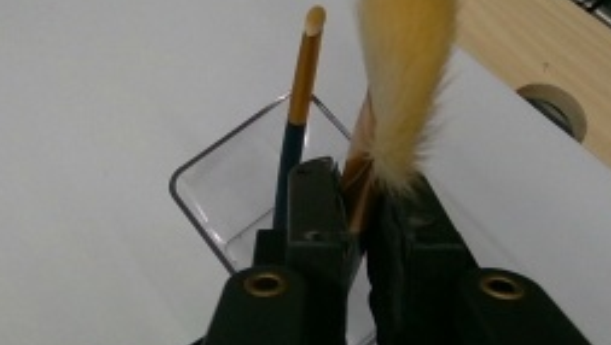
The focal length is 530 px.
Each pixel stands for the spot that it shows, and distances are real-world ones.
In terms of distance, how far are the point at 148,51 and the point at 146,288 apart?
0.474ft

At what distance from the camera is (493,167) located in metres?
0.290

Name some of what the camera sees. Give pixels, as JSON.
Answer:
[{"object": "fluffy-tipped brush", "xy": [404, 75]}]

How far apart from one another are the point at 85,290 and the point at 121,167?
0.069 meters

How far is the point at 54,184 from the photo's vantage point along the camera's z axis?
0.953ft

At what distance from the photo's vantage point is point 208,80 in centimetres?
31.2

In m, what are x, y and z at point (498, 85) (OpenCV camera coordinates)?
(0.114, -0.051, 0.309)

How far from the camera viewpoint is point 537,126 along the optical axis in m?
0.299

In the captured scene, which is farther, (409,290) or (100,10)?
(100,10)

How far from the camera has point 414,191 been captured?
9.0 cm

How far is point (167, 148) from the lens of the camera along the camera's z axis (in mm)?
296

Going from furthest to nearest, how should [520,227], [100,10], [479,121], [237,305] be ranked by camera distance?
[100,10] → [479,121] → [520,227] → [237,305]

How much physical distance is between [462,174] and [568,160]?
6.0cm

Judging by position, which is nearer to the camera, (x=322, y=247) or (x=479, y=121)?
(x=322, y=247)

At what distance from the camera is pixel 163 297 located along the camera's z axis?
0.266 metres

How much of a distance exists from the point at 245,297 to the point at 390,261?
0.026 m

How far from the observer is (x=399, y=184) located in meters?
0.089

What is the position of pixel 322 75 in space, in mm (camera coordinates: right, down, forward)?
(10, -58, 312)
